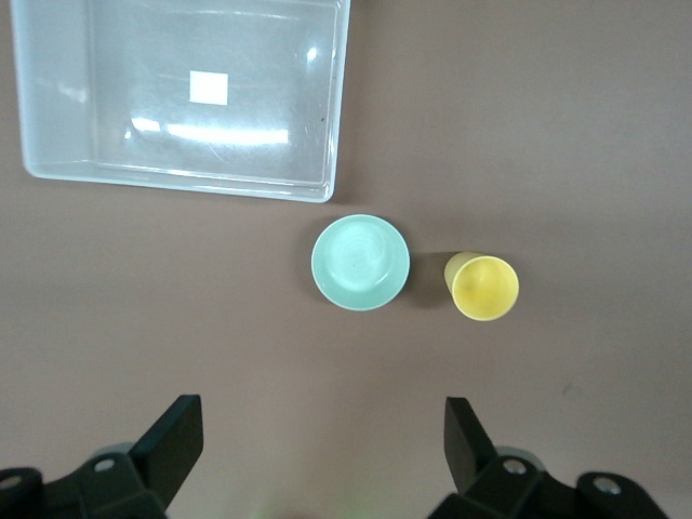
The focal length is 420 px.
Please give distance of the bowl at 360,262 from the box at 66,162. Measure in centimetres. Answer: About 37 centimetres, straight-line.
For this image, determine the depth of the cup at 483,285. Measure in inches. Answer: Depth: 21 inches.
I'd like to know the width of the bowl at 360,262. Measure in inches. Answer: 5 inches
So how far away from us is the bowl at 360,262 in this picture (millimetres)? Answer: Estimated at 553 millimetres.
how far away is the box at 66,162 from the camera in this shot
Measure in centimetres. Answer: It's roughly 48 centimetres from the lens.
